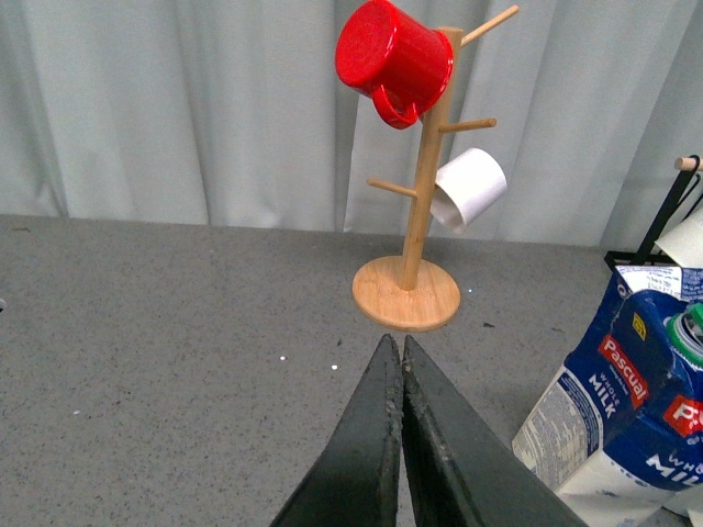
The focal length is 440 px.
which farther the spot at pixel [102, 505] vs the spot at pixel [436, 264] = the spot at pixel [436, 264]
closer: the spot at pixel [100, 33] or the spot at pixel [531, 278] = the spot at pixel [100, 33]
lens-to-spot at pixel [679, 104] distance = 56cm
